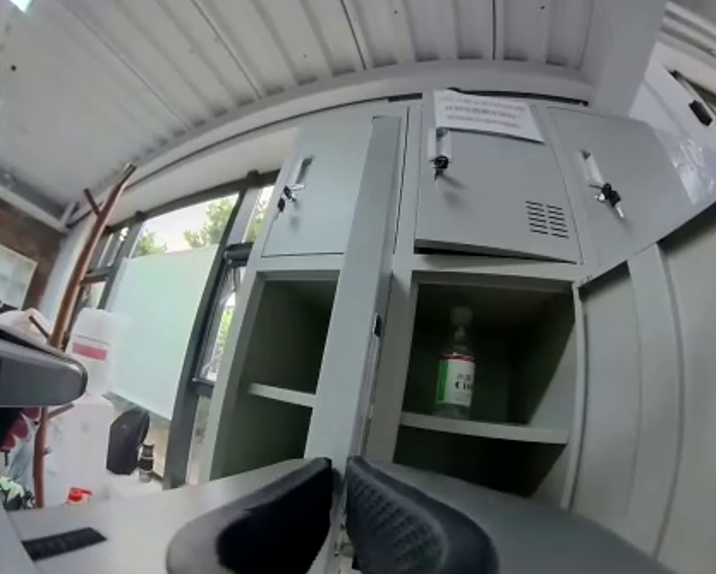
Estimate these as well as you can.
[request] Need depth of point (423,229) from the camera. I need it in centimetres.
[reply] roughly 38.7 centimetres
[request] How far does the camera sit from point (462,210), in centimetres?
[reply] roughly 39.2 centimetres
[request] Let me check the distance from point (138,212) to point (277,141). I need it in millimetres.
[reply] roughly 2060 millimetres
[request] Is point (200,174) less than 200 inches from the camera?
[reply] yes
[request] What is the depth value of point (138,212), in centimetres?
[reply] roughly 239.0 centimetres
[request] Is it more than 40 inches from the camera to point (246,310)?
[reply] no
